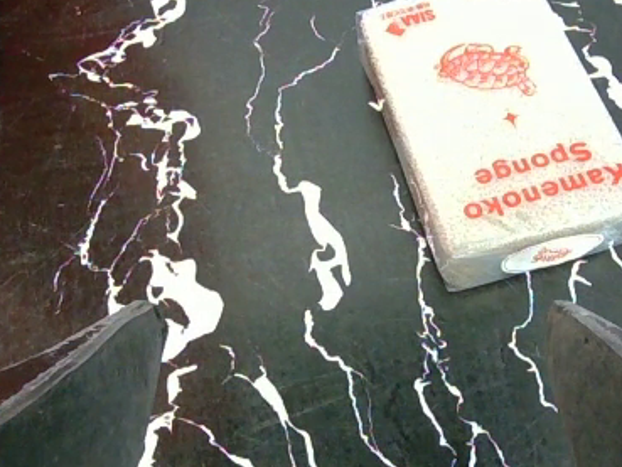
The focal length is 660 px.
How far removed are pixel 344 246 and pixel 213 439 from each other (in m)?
0.077

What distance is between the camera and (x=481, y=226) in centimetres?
20.1

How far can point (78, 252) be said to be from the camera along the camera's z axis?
9.73 inches

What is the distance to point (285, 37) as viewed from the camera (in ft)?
0.938

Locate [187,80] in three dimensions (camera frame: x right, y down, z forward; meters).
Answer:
(-0.051, -0.064, 0.281)

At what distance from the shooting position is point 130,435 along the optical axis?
12.9 cm

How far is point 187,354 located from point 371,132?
108 mm

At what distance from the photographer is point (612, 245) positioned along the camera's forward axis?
218 millimetres

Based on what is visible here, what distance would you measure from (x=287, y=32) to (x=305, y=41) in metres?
0.010

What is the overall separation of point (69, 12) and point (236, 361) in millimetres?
190

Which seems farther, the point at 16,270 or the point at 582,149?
the point at 16,270

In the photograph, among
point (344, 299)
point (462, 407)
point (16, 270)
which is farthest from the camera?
point (16, 270)

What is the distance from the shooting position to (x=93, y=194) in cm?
25.9

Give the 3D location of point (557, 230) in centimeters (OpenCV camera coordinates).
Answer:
(7.6, -0.1, 19.9)

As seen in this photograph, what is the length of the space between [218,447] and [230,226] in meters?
0.078

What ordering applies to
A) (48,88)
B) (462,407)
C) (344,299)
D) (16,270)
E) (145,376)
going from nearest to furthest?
(145,376) → (462,407) → (344,299) → (16,270) → (48,88)

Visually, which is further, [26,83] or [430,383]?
[26,83]

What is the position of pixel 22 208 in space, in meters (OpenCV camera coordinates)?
(-0.110, -0.010, 0.260)

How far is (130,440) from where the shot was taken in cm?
12.9

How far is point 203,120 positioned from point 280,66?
4.0 cm

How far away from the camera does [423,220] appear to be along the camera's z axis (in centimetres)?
21.8

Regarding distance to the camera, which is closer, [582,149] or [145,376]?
[145,376]

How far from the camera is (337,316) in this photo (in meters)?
0.222
